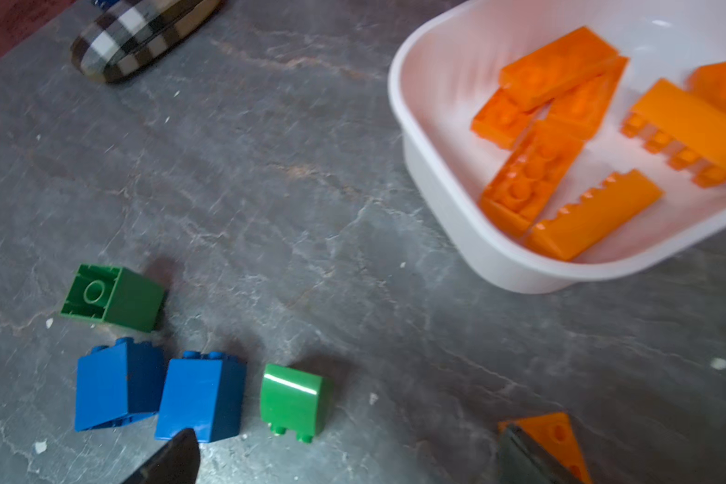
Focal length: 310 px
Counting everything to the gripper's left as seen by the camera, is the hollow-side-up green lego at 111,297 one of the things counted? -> Yes.
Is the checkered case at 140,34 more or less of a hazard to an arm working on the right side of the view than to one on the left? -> Less.
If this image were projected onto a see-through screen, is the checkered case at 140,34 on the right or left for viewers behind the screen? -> Right.
